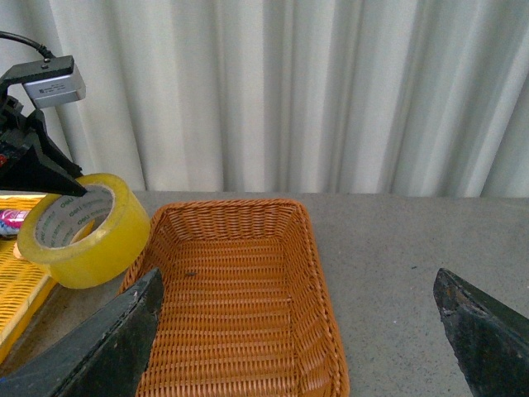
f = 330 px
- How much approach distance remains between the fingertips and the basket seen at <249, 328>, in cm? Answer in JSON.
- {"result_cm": 18.9}
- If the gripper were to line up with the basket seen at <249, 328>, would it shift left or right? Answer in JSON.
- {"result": "left"}
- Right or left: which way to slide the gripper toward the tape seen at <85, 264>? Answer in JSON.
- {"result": "left"}
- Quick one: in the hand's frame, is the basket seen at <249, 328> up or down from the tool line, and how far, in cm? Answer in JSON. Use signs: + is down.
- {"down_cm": 25.8}
